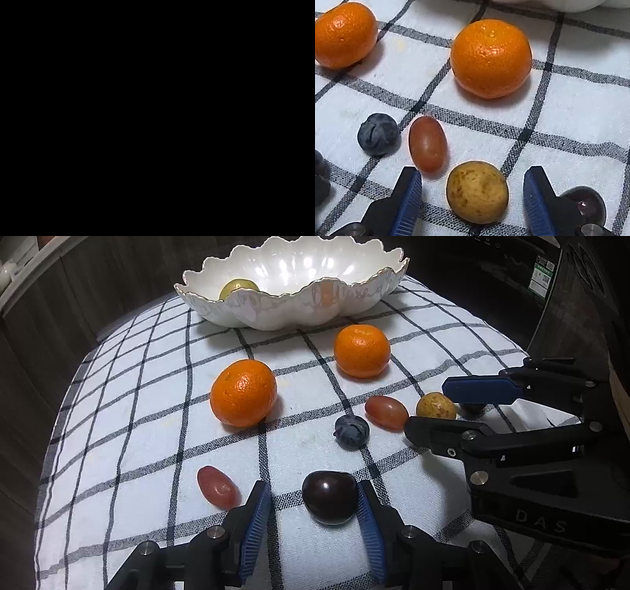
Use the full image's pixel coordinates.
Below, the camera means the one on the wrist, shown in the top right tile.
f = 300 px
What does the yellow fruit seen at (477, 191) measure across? approx. 1 inch
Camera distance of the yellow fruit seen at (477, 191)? approx. 4 inches
